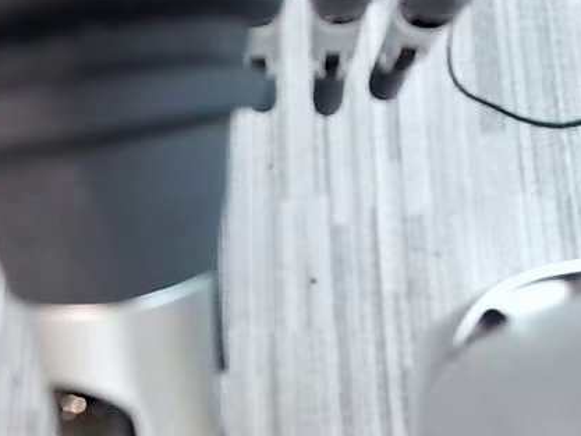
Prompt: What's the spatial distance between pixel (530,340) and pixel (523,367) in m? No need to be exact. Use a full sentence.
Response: The distance separating pixel (530,340) and pixel (523,367) is roughly 0.01 m.

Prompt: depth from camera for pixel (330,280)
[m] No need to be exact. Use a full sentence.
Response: The distance between the lens and pixel (330,280) is 0.54 m.

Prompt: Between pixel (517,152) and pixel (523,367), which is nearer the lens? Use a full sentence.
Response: In this photo, of pixel (523,367) and pixel (517,152), the one closer to the camera is pixel (523,367).

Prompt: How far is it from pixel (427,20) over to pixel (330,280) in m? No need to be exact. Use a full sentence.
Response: The actual distance between pixel (427,20) and pixel (330,280) is close to 0.45 m.

